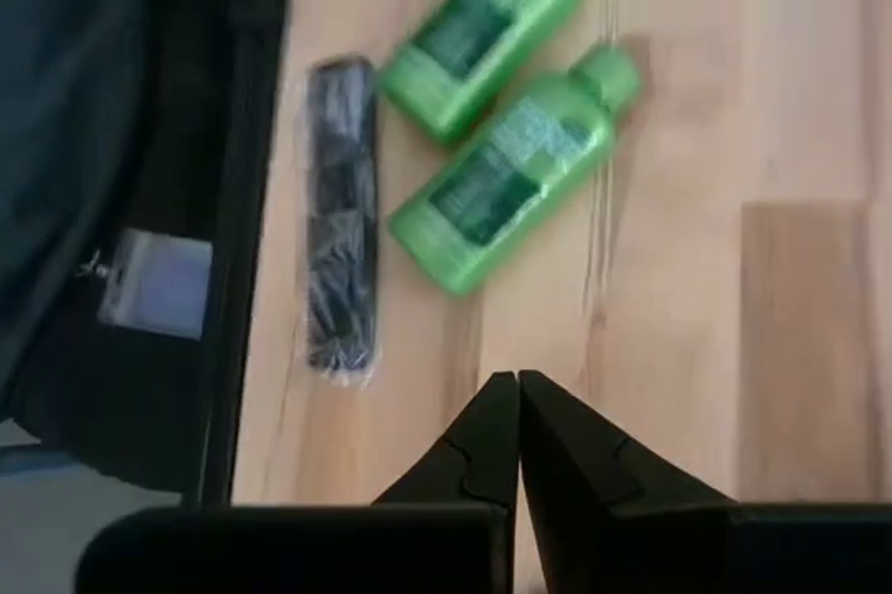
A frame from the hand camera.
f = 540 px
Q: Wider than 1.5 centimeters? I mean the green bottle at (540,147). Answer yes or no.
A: Yes.
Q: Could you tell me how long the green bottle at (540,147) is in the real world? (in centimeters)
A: 10.0 centimeters.
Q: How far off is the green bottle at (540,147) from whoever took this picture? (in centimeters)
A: 17.6 centimeters.
